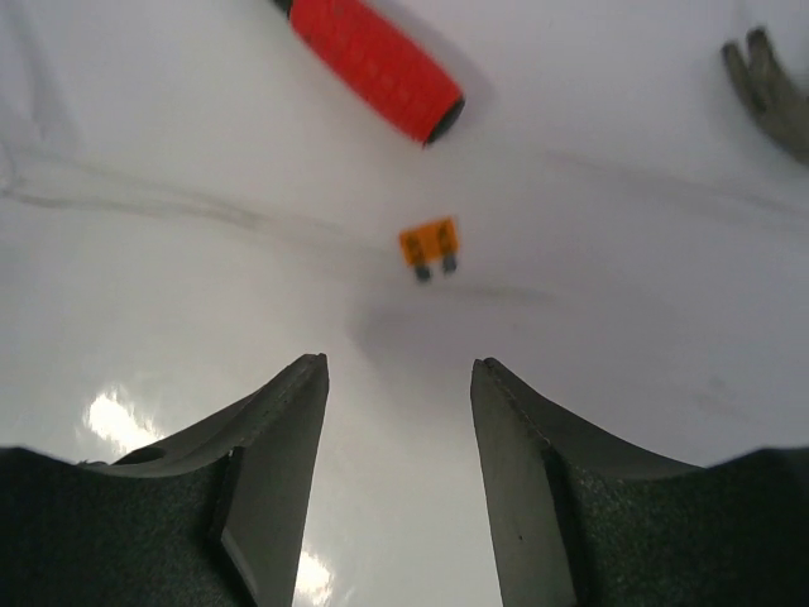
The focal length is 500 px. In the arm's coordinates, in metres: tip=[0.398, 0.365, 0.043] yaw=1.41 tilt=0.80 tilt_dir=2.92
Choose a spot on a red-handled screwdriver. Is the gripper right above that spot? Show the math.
Red-handled screwdriver: at (358, 43)
Going straight down, the gripper lands at: (387, 352)
Offset right in the image: about -0.008 m
Offset up in the image: about 0.094 m
Image right, in the arm's axes = (cos(yaw), sin(yaw)) = (cos(1.41), sin(1.41)) = (0.160, 0.987)
Image up, in the arm's axes = (-sin(yaw), cos(yaw)) = (-0.987, 0.160)
Move = offset right * image right + offset up * image up = -0.008 * (0.160, 0.987) + 0.094 * (-0.987, 0.160) = (-0.094, 0.007) m
Goal = tip + move = (0.398, 0.365) + (-0.094, 0.007) = (0.304, 0.372) m
Length of the move = sqrt((-0.094)^2 + 0.007^2) = 0.094 m
Lined up (within 0.02 m)? 0.094 >= 0.02, so no
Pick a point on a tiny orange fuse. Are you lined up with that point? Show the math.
Tiny orange fuse: at (427, 243)
Going straight down, the gripper lands at: (387, 352)
Offset right in the image: about 0.013 m
Offset up in the image: about 0.038 m
Image right, in the arm's axes = (cos(yaw), sin(yaw)) = (cos(1.41), sin(1.41)) = (0.160, 0.987)
Image up, in the arm's axes = (-sin(yaw), cos(yaw)) = (-0.987, 0.160)
Move = offset right * image right + offset up * image up = 0.013 * (0.160, 0.987) + 0.038 * (-0.987, 0.160) = (-0.035, 0.019) m
Goal = tip + move = (0.398, 0.365) + (-0.035, 0.019) = (0.363, 0.384) m
Length of the move = sqrt((-0.035)^2 + 0.019^2) = 0.040 m
Lined up (within 0.02 m)? 0.040 >= 0.02, so no
